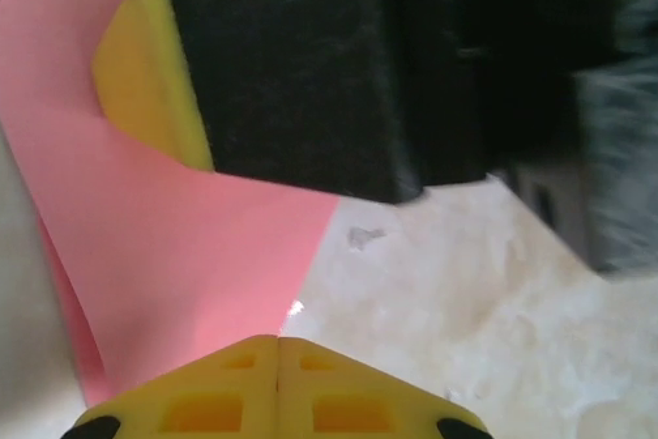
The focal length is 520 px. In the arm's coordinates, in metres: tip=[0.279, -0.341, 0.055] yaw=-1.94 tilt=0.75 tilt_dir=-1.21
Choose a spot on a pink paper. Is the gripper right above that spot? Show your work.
Pink paper: pixel (186, 263)
Going straight down, the gripper lands at: (189, 317)
Error right in the image ≈ -0.001 m
Error up in the image ≈ 0.014 m
Image right, in the arm's axes = (cos(yaw), sin(yaw)) = (cos(-1.94), sin(-1.94)) = (-0.361, -0.933)
Image up, in the arm's axes = (-sin(yaw), cos(yaw)) = (0.933, -0.361)
Move = error right × image right + error up × image up = -0.001 × (-0.361, -0.933) + 0.014 × (0.933, -0.361) = (0.013, -0.004) m
Goal = tip + move = (0.279, -0.341) + (0.013, -0.004) = (0.292, -0.345) m
Length of the move = √(0.013² + (-0.004)²) = 0.014 m
Lined up (within 0.02 m)? 0.014 < 0.02, so yes
